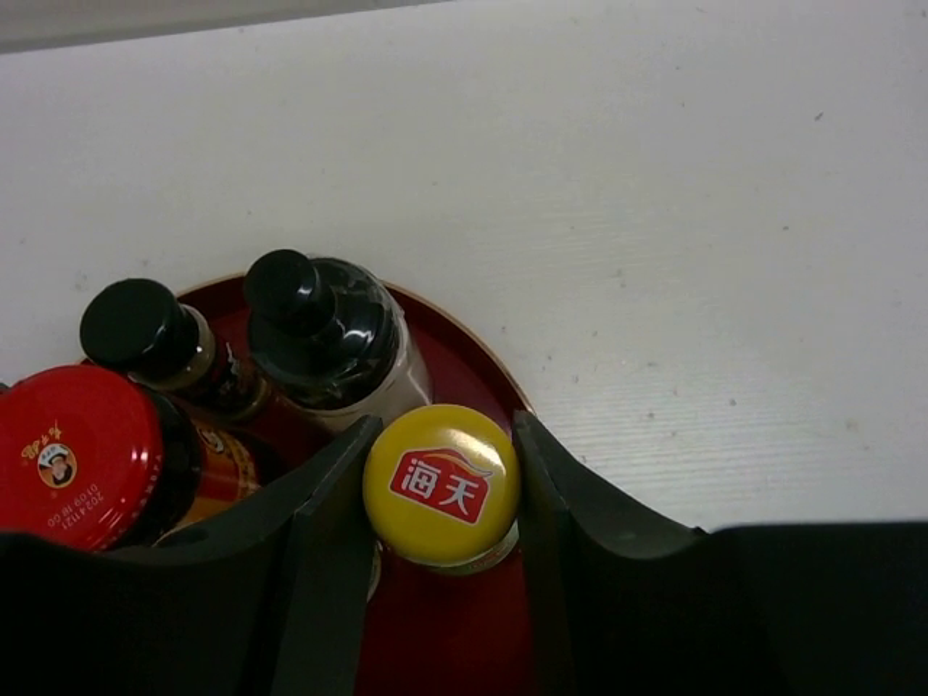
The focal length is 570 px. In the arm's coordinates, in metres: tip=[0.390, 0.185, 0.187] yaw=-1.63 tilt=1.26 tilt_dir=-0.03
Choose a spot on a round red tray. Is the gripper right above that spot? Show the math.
Round red tray: pixel (450, 637)
Spot straight below the gripper: (447, 426)
Error right in the picture ≈ -0.019 m
Error up in the picture ≈ -0.061 m
Picture right, in the arm's axes = (cos(yaw), sin(yaw)) = (cos(-1.63), sin(-1.63)) = (-0.059, -0.998)
Picture up, in the arm's axes = (-sin(yaw), cos(yaw)) = (0.998, -0.059)
Move = error right * picture right + error up * picture up = -0.019 * (-0.059, -0.998) + (-0.061) * (0.998, -0.059) = (-0.060, 0.023) m
Goal = tip + move = (0.390, 0.185) + (-0.060, 0.023) = (0.330, 0.208) m
Length of the move = sqrt((-0.060)^2 + 0.023^2) = 0.064 m
Lined up (within 0.02 m)? 0.064 >= 0.02, so no
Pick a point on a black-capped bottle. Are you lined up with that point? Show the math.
Black-capped bottle: pixel (329, 340)
Spot straight below the gripper: (447, 426)
Error right in the picture ≈ -0.048 m
Error up in the picture ≈ 0.044 m
Picture right, in the arm's axes = (cos(yaw), sin(yaw)) = (cos(-1.63), sin(-1.63)) = (-0.059, -0.998)
Picture up, in the arm's axes = (-sin(yaw), cos(yaw)) = (0.998, -0.059)
Move = error right * picture right + error up * picture up = -0.048 * (-0.059, -0.998) + 0.044 * (0.998, -0.059) = (0.047, 0.045) m
Goal = tip + move = (0.390, 0.185) + (0.047, 0.045) = (0.437, 0.230) m
Length of the move = sqrt(0.047^2 + 0.045^2) = 0.065 m
Lined up (within 0.02 m)? 0.065 >= 0.02, so no
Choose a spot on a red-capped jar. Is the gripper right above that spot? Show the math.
Red-capped jar: pixel (108, 467)
Spot straight below the gripper: (447, 426)
Error right in the picture ≈ -0.110 m
Error up in the picture ≈ -0.004 m
Picture right, in the arm's axes = (cos(yaw), sin(yaw)) = (cos(-1.63), sin(-1.63)) = (-0.059, -0.998)
Picture up, in the arm's axes = (-sin(yaw), cos(yaw)) = (0.998, -0.059)
Move = error right * picture right + error up * picture up = -0.110 * (-0.059, -0.998) + (-0.004) * (0.998, -0.059) = (0.002, 0.110) m
Goal = tip + move = (0.390, 0.185) + (0.002, 0.110) = (0.392, 0.295) m
Length of the move = sqrt(0.002^2 + 0.110^2) = 0.110 m
Lined up (within 0.02 m)? 0.110 >= 0.02, so no
